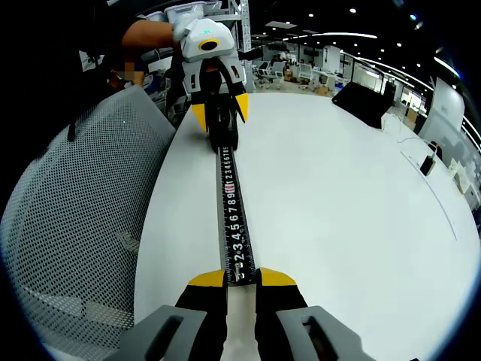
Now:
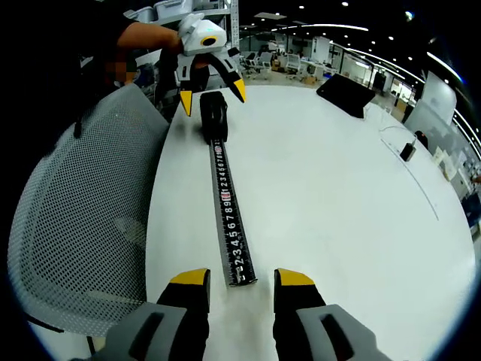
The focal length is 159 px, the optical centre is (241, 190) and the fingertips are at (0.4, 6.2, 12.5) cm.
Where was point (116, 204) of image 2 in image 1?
[113, 211]
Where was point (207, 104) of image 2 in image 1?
[214, 108]
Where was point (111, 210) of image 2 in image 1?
[107, 218]
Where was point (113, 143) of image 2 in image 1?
[111, 148]
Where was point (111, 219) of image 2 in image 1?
[106, 227]
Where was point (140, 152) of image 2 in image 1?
[142, 159]
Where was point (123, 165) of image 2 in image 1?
[121, 171]
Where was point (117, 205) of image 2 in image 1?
[114, 213]
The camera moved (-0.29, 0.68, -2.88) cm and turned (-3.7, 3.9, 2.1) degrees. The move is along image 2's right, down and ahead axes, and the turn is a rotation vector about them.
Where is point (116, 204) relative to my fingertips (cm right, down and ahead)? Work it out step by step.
In image 1: (113, 211)
Lens distortion: too large to triangulate
Depth ≈ 17.2 cm
Right of the camera ≈ -17.5 cm
Down from the camera ≈ 1.9 cm
From the fingertips = (right, down, depth) − fingertips = (-17.5, 1.9, 17.2) − (0.4, 6.2, 12.5) = (-17.9, -4.3, 4.7) cm
Is that point where the fingertips would close? no
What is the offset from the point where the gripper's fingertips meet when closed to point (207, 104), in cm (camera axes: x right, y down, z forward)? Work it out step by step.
In image 1: (214, 108)
Lens distortion: too large to triangulate
Depth ≈ 25.4 cm
Right of the camera ≈ -6.2 cm
Down from the camera ≈ -15.7 cm
From the fingertips = (right, down, depth) − fingertips = (-6.2, -15.7, 25.4) − (0.4, 6.2, 12.5) = (-6.6, -21.9, 12.9) cm
Is that point where the fingertips would close? no
